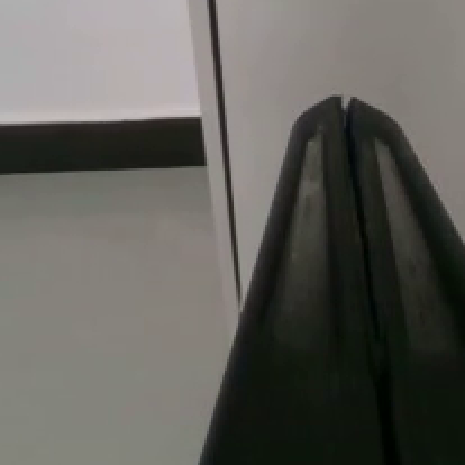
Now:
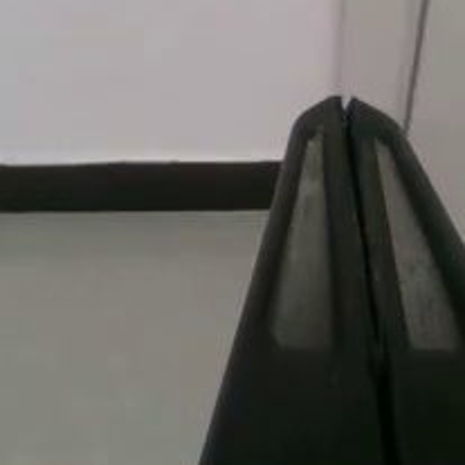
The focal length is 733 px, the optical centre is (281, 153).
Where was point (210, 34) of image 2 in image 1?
out of view
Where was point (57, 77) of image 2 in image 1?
out of view
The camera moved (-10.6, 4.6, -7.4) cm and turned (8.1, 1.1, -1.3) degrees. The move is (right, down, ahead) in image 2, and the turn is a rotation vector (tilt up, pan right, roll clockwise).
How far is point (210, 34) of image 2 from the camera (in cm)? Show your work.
In image 1: out of view, so can't triangulate
Depth by eye ≈ 58.8 cm
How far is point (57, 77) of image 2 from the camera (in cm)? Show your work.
In image 1: out of view, so can't triangulate
Depth by eye ≈ 60.1 cm
